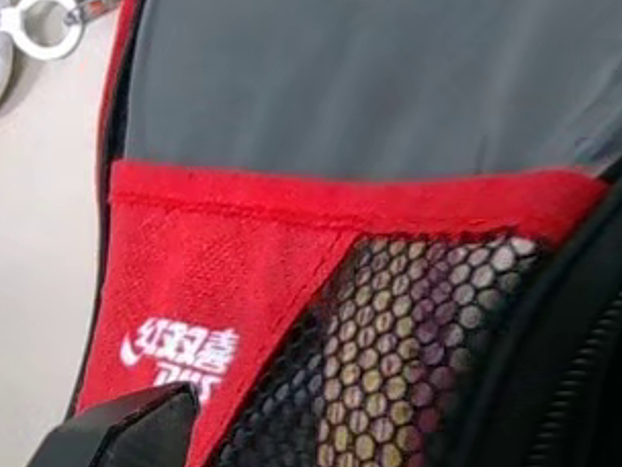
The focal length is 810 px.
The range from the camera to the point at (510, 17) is 17cm.
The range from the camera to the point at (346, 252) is 15cm.
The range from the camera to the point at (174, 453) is 10cm.
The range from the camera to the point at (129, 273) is 20cm.
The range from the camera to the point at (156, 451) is 9cm.
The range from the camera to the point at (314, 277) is 15cm.
